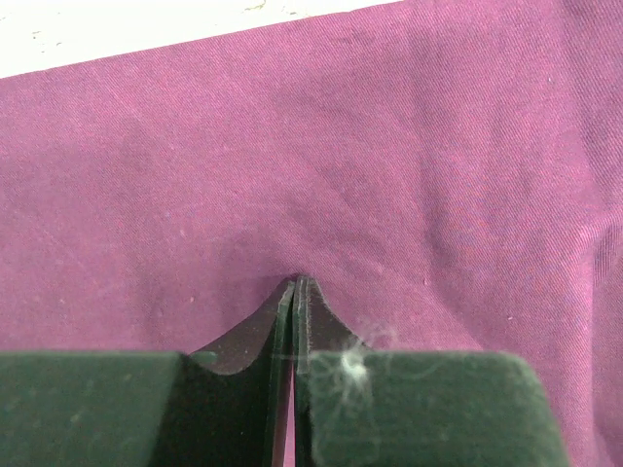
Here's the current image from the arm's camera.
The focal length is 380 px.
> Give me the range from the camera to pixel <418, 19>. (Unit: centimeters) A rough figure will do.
13 cm
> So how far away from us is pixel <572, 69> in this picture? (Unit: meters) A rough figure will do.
0.13 m
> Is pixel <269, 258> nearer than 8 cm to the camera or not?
no
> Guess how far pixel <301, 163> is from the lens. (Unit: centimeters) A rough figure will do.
14 cm
